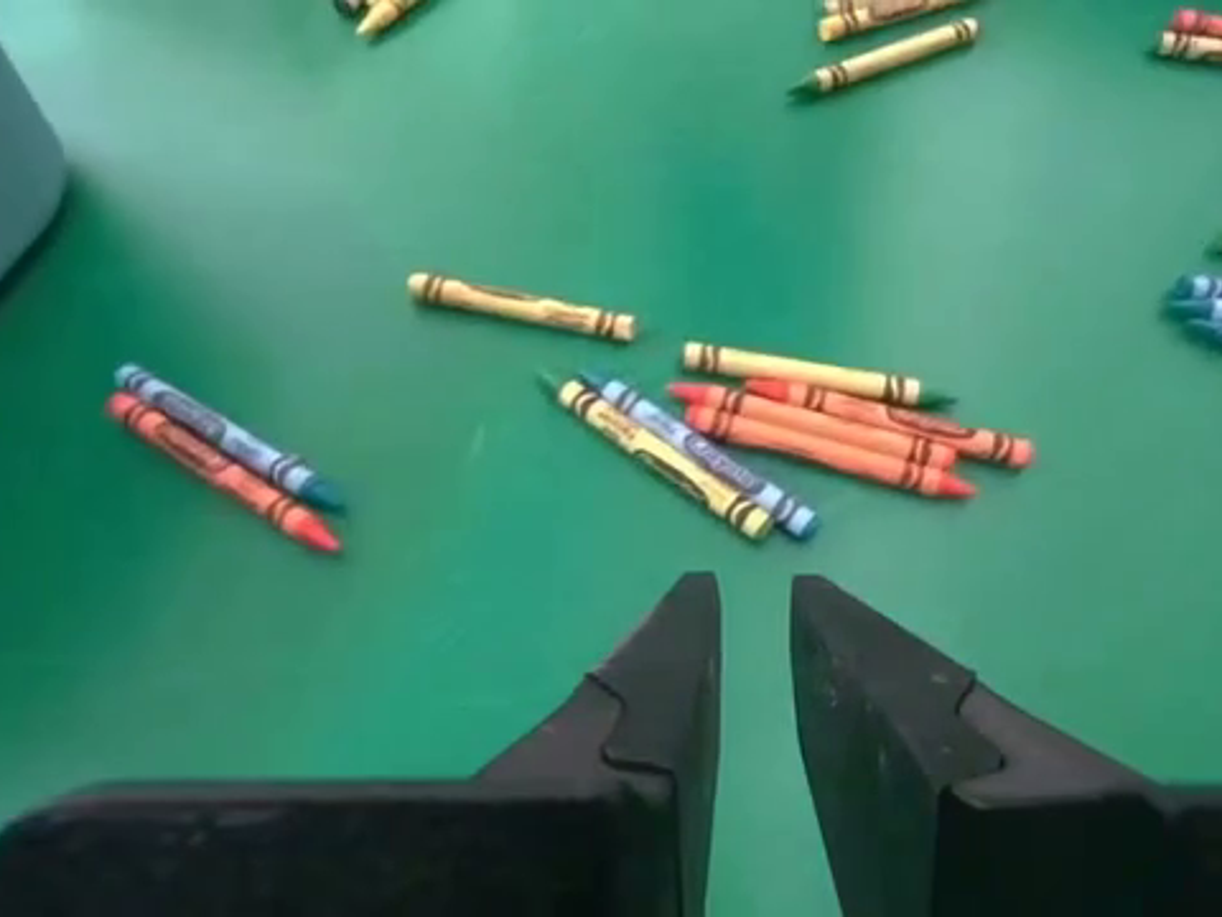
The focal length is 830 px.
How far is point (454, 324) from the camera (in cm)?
28.0
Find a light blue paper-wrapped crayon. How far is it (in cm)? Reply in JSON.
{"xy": [220, 431], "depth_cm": 25.4}
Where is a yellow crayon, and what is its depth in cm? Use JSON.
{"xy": [439, 291], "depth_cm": 27.9}
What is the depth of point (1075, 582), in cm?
24.4
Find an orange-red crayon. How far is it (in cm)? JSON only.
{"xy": [146, 421], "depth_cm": 25.5}
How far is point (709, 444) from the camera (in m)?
0.26
